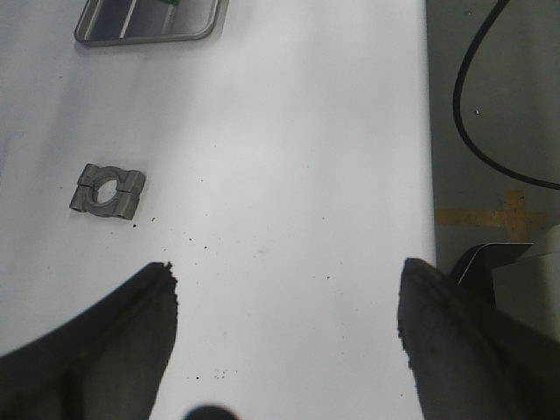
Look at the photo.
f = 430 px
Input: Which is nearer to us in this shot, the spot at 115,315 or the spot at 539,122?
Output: the spot at 115,315
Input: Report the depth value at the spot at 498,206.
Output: 39.6 inches
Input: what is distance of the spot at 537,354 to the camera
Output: 2.7 inches
